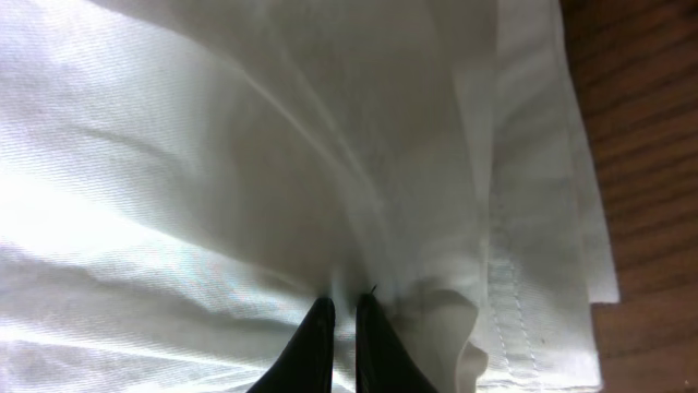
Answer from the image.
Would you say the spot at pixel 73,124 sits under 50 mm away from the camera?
no
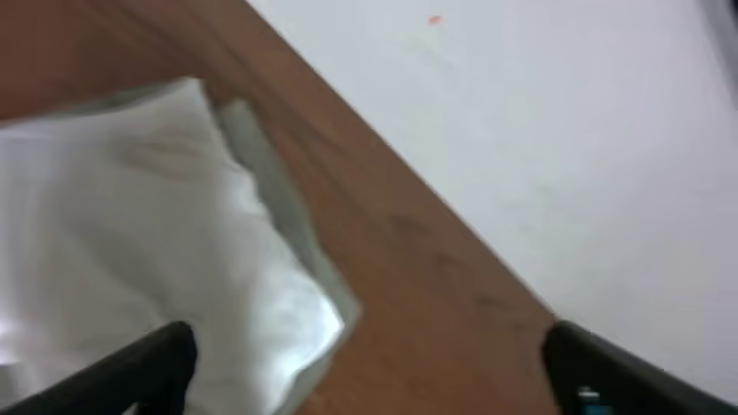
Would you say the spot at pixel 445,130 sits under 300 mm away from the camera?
no
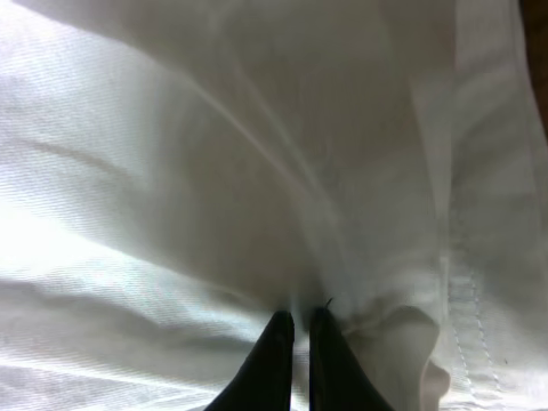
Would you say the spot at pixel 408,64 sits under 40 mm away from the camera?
no
